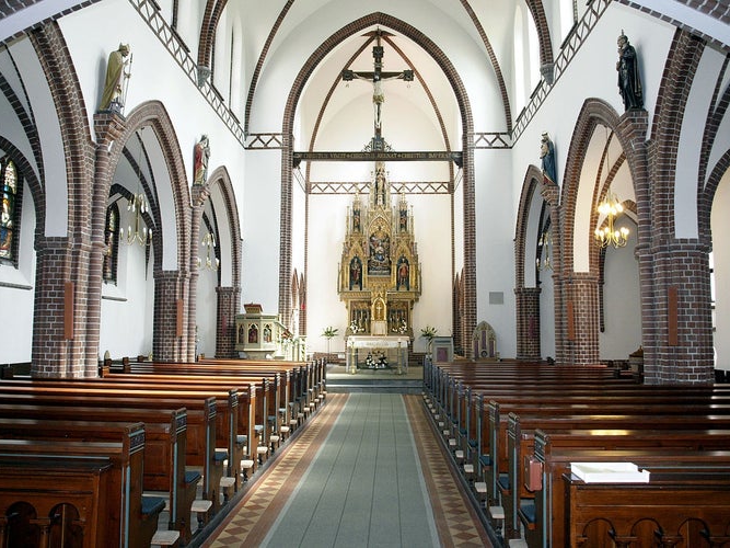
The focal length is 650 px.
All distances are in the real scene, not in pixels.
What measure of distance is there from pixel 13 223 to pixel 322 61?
1127 cm

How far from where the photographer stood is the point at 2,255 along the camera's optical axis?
14.5 metres

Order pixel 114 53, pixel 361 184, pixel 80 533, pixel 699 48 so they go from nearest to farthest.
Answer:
pixel 80 533 → pixel 699 48 → pixel 114 53 → pixel 361 184

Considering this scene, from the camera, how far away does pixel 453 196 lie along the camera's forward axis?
89.7 feet

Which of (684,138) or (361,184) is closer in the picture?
(684,138)

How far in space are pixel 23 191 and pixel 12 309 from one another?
9.17 ft

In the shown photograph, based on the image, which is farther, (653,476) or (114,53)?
(114,53)

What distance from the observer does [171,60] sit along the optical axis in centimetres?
1408

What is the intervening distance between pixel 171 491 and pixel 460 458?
457cm

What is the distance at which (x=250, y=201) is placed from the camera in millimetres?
21291

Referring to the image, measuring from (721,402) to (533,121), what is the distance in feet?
40.8

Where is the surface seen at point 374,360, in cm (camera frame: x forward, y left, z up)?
(2300, -35, -304)

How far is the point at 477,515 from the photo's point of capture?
20.8 feet

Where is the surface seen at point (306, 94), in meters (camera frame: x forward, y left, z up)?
(25.53, 2.28, 7.04)

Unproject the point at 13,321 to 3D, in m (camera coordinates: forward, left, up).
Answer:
(14.57, 7.89, -1.07)

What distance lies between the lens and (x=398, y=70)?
2556 centimetres

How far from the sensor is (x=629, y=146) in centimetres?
1060

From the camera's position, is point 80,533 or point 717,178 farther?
point 717,178

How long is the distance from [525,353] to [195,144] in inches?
452

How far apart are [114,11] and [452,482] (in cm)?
946

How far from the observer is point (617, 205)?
11539 mm

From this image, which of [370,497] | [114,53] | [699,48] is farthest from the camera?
[114,53]

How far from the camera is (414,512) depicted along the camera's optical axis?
6.39m
